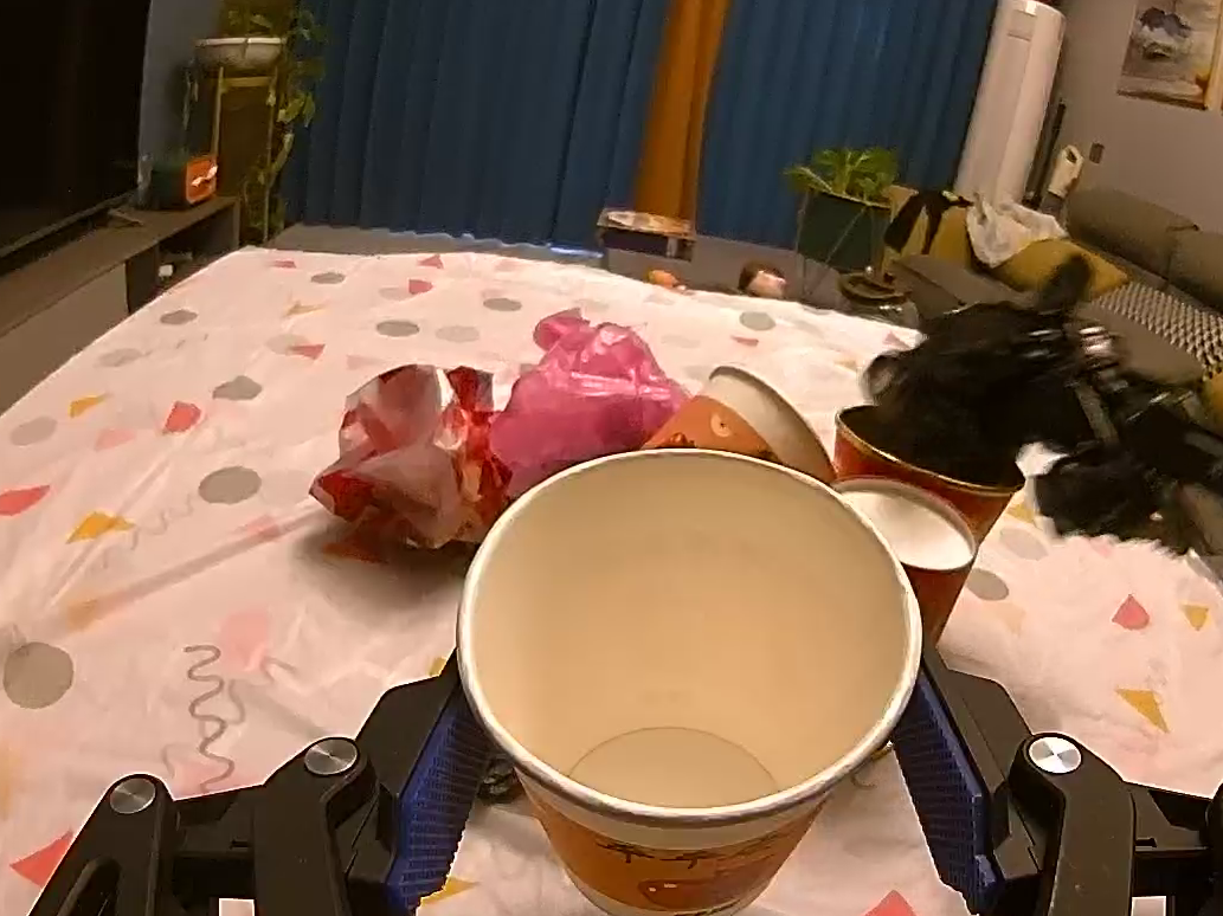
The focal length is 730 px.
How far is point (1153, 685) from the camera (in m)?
0.278
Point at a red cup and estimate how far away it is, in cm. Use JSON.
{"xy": [856, 430], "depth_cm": 26.3}
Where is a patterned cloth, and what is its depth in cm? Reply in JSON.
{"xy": [120, 585], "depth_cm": 21.0}
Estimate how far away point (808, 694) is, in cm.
12.2
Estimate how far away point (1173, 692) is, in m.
0.274
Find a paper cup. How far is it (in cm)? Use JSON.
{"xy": [692, 638], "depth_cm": 13.1}
